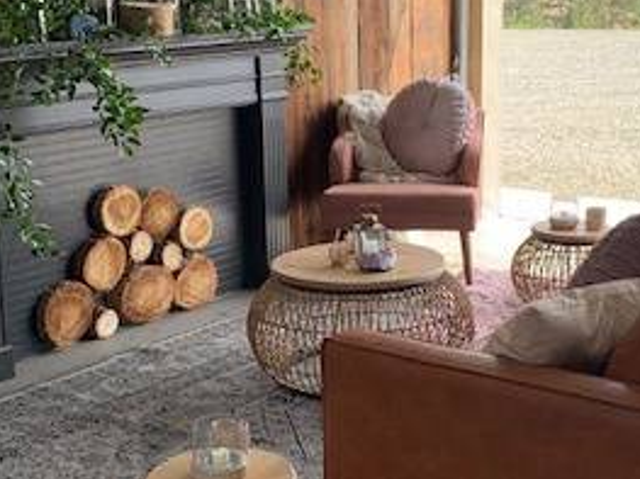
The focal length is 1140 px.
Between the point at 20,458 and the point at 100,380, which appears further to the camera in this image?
the point at 100,380

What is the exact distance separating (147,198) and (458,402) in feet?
8.40

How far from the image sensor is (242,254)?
16.3 ft

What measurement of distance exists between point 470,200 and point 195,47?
52.4 inches

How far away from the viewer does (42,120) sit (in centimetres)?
397

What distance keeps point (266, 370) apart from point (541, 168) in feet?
16.3

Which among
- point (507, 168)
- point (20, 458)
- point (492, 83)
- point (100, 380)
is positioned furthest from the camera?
point (507, 168)

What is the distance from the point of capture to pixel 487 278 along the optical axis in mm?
5023

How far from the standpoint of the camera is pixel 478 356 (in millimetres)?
2164

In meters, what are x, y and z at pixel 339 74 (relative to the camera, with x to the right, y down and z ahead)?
(0.09, -0.79, 5.44)

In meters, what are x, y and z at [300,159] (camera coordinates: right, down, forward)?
(-0.09, -0.37, 5.27)

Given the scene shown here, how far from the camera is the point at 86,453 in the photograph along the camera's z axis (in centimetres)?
328

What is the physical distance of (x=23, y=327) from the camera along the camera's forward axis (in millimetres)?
4111

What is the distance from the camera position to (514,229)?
236 inches

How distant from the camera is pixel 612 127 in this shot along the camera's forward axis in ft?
28.6

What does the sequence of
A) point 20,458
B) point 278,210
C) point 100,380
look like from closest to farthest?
point 20,458 → point 100,380 → point 278,210

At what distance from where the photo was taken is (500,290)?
4825mm

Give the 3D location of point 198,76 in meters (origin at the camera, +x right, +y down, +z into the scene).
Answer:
(-0.48, -0.64, 4.48)

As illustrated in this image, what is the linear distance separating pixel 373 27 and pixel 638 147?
3552 millimetres

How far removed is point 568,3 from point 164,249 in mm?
4556

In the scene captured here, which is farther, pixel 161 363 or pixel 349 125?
pixel 349 125

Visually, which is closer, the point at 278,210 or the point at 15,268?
the point at 15,268

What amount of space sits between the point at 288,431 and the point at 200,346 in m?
0.89
